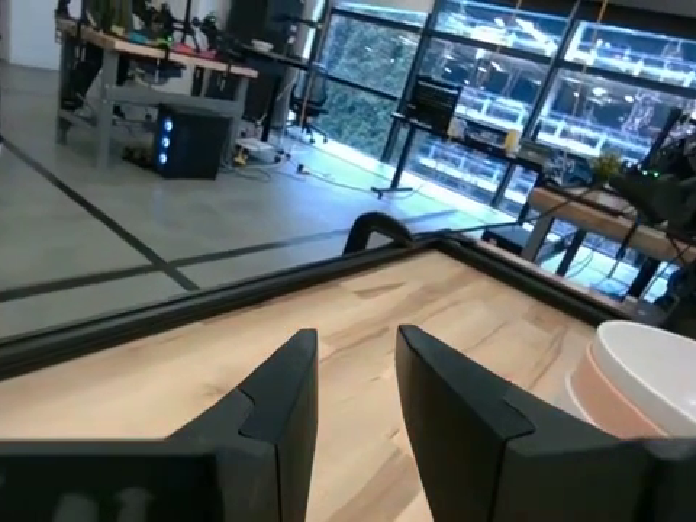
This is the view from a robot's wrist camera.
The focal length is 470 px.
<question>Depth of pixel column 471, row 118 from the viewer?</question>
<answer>around 4307 mm</answer>
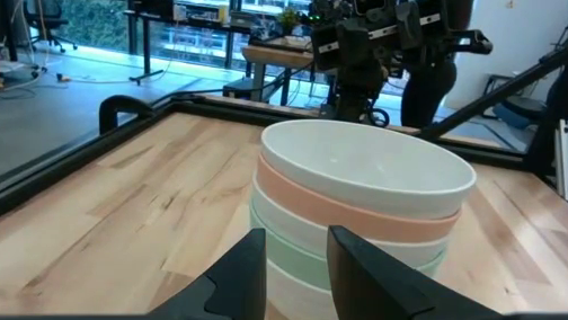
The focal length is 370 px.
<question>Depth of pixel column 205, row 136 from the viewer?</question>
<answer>around 663 mm</answer>
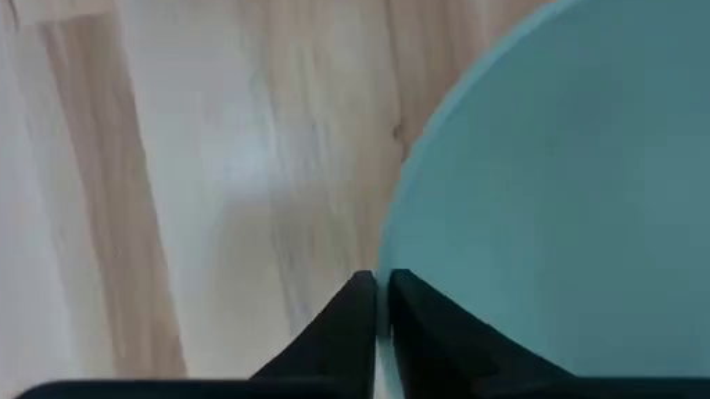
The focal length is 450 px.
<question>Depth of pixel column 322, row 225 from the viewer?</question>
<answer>around 171 mm</answer>
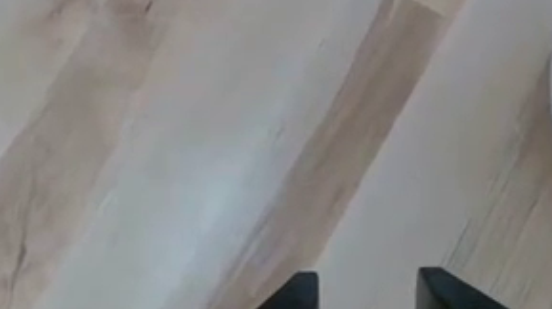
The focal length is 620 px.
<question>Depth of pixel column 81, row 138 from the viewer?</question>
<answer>around 258 mm</answer>
